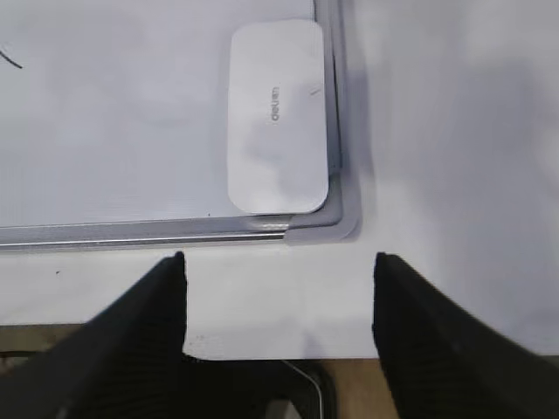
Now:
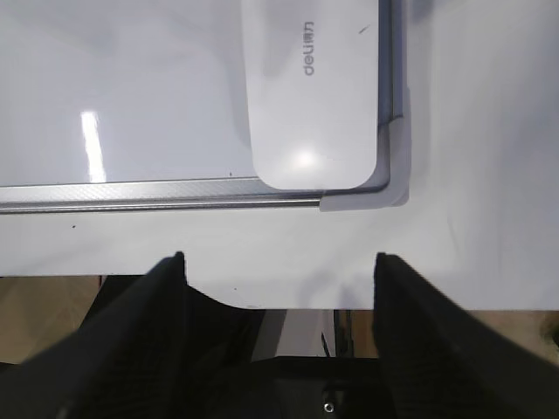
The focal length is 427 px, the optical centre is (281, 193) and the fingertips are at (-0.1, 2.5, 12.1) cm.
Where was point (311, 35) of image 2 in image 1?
[277, 95]
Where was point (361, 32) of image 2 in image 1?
[312, 94]
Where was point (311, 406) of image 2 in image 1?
out of view
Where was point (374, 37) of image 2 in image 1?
[322, 101]
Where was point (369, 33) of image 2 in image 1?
[319, 97]
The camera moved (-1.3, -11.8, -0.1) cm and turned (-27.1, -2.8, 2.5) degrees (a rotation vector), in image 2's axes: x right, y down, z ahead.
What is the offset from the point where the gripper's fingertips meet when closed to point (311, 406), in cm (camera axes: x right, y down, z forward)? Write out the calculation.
Match in image 1: out of view, so can't triangulate
Depth ≈ 29.4 cm
Right of the camera ≈ 2.0 cm
Down from the camera ≈ 14.5 cm
From the fingertips = (right, down, depth) − fingertips = (2.0, 14.5, 29.4) − (-0.1, 2.5, 12.1) = (2.1, 12.0, 17.3) cm
Between the fingers? no
